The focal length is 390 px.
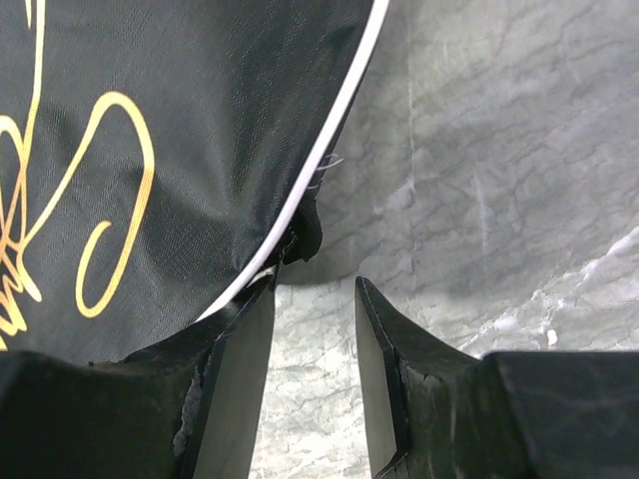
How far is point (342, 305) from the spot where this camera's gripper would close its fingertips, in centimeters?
1.6

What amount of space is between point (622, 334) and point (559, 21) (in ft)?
0.379

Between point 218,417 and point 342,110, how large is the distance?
0.090 m

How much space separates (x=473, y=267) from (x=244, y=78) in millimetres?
102

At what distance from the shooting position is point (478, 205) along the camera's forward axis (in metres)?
0.133

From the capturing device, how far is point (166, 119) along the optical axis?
0.433 feet

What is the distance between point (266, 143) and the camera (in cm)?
12.7

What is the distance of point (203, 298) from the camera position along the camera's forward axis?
0.150m

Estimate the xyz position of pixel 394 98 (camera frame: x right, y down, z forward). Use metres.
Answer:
(0.021, -0.044, 0.122)

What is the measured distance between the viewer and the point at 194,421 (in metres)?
0.064

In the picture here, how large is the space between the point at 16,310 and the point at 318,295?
0.138m

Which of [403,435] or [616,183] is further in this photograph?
[616,183]

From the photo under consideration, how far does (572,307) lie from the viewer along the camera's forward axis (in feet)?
0.477

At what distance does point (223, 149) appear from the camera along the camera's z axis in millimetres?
131

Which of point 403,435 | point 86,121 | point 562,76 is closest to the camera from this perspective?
point 403,435

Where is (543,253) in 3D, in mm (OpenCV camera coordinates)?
(77, 6, 138)

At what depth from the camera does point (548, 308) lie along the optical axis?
0.147 m

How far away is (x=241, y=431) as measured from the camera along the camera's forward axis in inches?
3.76

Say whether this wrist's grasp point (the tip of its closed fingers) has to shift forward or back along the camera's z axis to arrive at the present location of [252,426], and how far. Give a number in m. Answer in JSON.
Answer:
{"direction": "back", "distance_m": 0.041}

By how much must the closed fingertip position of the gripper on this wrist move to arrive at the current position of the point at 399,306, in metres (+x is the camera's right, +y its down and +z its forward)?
(0.034, 0.009, 0.004)

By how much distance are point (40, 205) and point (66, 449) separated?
0.482ft

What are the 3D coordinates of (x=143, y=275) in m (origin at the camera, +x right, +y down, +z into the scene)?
(-0.073, 0.015, 0.154)

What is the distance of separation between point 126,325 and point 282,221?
3.51 inches

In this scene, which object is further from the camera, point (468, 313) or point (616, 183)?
point (468, 313)

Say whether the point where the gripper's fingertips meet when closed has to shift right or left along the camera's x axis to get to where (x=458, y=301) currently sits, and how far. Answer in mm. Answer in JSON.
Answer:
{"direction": "right", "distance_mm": 56}

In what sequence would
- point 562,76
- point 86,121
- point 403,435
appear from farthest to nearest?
point 86,121 > point 562,76 > point 403,435
